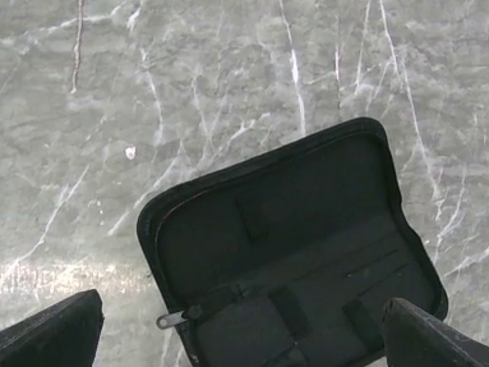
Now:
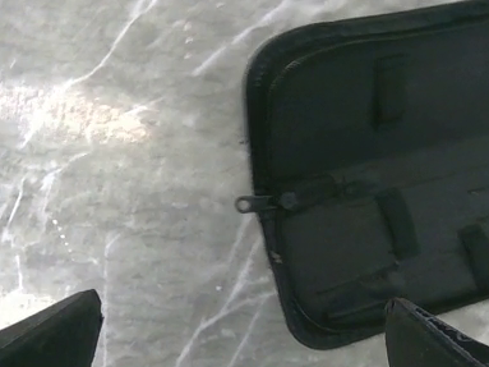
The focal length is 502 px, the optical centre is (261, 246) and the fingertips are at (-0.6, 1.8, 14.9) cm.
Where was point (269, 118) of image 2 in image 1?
[162, 255]
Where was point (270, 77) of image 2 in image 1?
[154, 227]
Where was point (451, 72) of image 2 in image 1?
[296, 192]
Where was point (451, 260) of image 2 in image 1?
[340, 332]
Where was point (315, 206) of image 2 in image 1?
[220, 312]
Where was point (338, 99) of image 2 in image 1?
[213, 230]
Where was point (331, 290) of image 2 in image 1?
out of view
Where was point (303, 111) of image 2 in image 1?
[188, 245]
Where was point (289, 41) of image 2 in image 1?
[162, 200]
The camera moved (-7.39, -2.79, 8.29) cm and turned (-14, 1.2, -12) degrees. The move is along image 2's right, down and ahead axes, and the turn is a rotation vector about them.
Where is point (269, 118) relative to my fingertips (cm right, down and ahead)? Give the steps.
Same point in image 1: (162, 255)
Lens distortion: small
Without the rotation = (162, 255) rotated by (14, -1.2, 12) degrees = (161, 108)
Disparity in x = 161 − 269 = -108 px
Pixels from centre = 161 − 261 = -100 px
Depth = (focal length × move right − pixels from centre × move ahead) / disparity = (502 × (-7.39) − (-100) × 8.29) / (-108) = (-3709.78 − (-829)) / (-108) = -2880.78 / (-108) = 26.7 cm
Right of the camera = (x − centre x) × depth / focal length = (269 − 261) × 26.7 / 502 = 0.4 cm
Down from the camera = (y − centre y) × depth / focal length = (118 − 246) × 26.7 / 502 = -6.8 cm
From the fingertips = (right, down, depth) − fingertips = (0.4, -6.8, 26.7) − (-0.6, 1.8, 14.9) = (1.0, -8.6, 11.8) cm
Is that point where the fingertips would close? no
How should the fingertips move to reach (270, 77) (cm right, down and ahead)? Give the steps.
Same point in image 1: (154, 227)
Lens distortion: small
Without the rotation = (154, 227) rotated by (14, -1.2, 12) degrees = (158, 76)
Disparity in x = 158 − 270 = -112 px
Pixels from centre = 158 − 261 = -103 px
Depth = (focal length × move right − pixels from centre × move ahead) / disparity = (502 × (-7.39) − (-103) × 8.29) / (-112) = (-3709.78 − (-853.87)) / (-112) = -2855.91 / (-112) = 25.5 cm
Right of the camera = (x − centre x) × depth / focal length = (270 − 261) × 25.5 / 502 = 0.5 cm
Down from the camera = (y − centre y) × depth / focal length = (77 − 246) × 25.5 / 502 = -8.6 cm
From the fingertips = (right, down, depth) − fingertips = (0.5, -8.6, 25.5) − (-0.6, 1.8, 14.9) = (1.1, -10.4, 10.6) cm
Is that point where the fingertips would close? no
